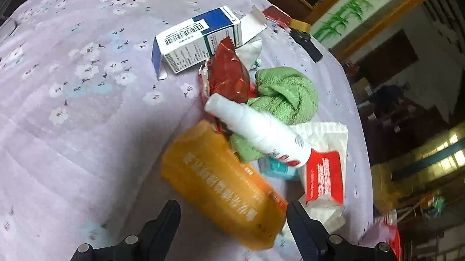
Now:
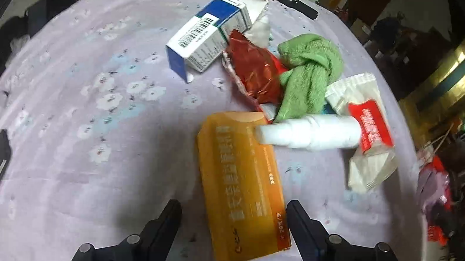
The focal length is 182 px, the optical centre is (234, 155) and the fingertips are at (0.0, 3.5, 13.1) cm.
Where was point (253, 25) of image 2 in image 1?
[242, 45]
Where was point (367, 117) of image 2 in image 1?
[324, 167]
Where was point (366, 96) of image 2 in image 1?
[331, 146]
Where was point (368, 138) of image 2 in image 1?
[317, 189]
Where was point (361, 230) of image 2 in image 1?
out of view
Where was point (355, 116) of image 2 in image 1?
[311, 163]
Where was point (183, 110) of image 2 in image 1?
[142, 103]
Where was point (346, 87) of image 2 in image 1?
[312, 131]
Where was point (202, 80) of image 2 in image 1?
[172, 81]
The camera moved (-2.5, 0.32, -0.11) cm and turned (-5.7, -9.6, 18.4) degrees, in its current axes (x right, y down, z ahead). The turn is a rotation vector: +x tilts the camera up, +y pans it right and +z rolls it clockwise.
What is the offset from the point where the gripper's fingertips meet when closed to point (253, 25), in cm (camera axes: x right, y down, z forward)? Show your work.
In image 1: (242, 45)
Lens distortion: too large to triangulate
Estimated depth ≈ 15.5 cm
Right of the camera ≈ 2.0 cm
Down from the camera ≈ -13.7 cm
Offset = (right, down, depth) − fingertips = (2.0, -13.7, 15.5) − (0.0, 3.5, 13.1) = (2.0, -17.2, 2.4) cm
Would the fingertips close on that exact spot? no
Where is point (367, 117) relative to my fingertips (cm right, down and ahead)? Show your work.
In image 1: (324, 167)
Lens distortion: too large to triangulate
Estimated depth ≈ 14.8 cm
Right of the camera ≈ 13.9 cm
Down from the camera ≈ -3.9 cm
Offset = (right, down, depth) − fingertips = (13.9, -3.9, 14.8) − (0.0, 3.5, 13.1) = (13.9, -7.4, 1.7) cm
Would the fingertips close on that exact spot? no
